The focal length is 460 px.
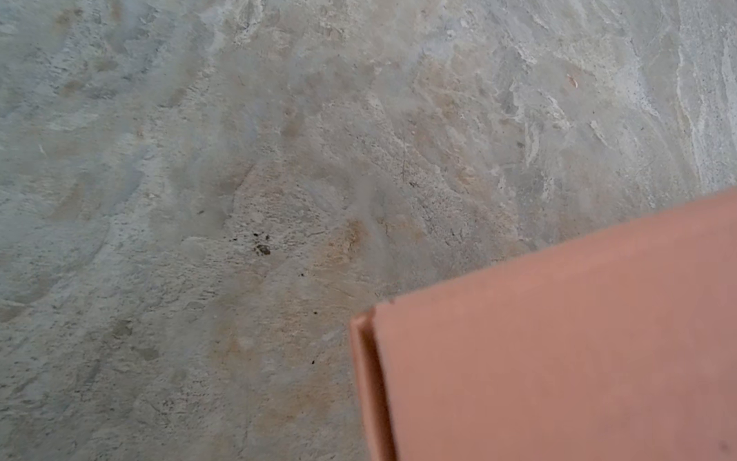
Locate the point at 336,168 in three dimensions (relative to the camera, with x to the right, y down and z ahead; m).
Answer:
(-0.015, -0.029, 0.253)

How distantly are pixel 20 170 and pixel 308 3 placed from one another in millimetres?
162

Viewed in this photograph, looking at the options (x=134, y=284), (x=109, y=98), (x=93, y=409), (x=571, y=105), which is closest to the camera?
(x=93, y=409)

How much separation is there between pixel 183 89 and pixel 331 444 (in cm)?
16.9

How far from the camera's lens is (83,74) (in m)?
0.235

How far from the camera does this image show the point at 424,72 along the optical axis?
29.9 cm

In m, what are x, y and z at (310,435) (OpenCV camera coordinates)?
(-0.024, 0.082, 0.198)

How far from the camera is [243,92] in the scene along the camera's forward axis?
255 mm

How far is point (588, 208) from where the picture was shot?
30.0 cm

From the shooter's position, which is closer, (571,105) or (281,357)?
(281,357)

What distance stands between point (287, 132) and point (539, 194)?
157 mm

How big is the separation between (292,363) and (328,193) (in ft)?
0.268

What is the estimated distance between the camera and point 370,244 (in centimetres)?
24.1

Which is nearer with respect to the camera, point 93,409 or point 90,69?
point 93,409

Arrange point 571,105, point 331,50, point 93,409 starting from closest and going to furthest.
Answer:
point 93,409 < point 331,50 < point 571,105

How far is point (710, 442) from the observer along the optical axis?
41 mm

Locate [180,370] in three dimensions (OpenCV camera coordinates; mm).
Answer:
(-72, 53, 196)

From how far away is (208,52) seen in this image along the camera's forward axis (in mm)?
258

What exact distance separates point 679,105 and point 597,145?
0.130 meters

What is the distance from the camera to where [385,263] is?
0.240 metres

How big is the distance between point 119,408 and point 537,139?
0.268 meters

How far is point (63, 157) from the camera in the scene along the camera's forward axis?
0.218 metres

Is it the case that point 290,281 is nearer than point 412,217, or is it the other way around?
point 290,281
